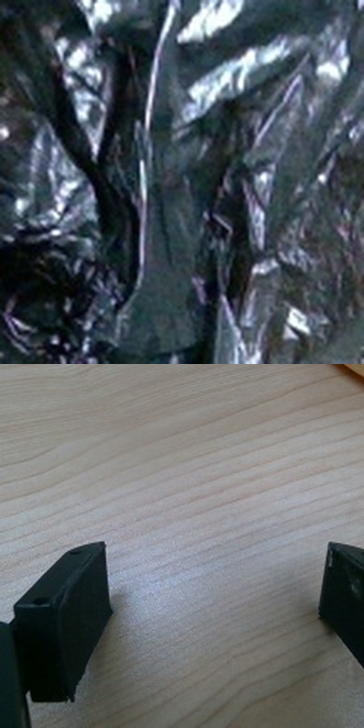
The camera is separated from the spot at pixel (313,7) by 152 millimetres.
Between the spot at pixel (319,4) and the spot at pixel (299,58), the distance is 14 millimetres.
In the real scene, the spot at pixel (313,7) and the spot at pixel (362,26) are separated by 14 millimetres, point to point.
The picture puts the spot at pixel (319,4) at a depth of 153 millimetres.
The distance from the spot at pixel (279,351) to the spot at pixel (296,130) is 65 millimetres.
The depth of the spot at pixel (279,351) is 184 millimetres.
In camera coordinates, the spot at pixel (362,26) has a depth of 158 millimetres.
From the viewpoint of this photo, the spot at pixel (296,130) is 169 millimetres away.
